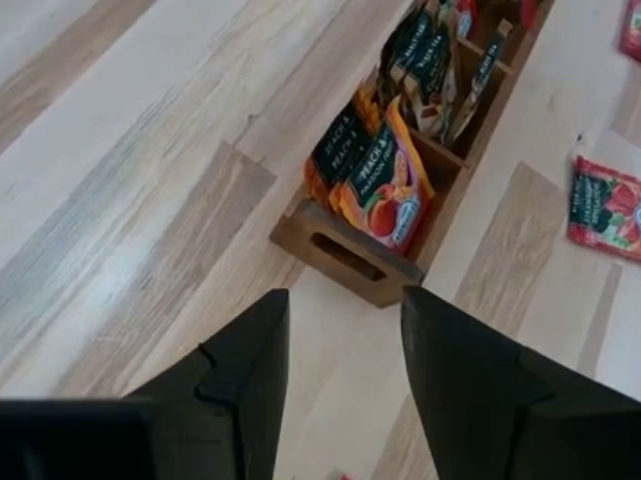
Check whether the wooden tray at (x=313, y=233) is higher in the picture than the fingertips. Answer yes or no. yes
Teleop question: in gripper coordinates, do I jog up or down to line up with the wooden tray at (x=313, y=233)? down
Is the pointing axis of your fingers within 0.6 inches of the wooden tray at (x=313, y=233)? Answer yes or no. no
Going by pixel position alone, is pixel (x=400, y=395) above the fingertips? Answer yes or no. no
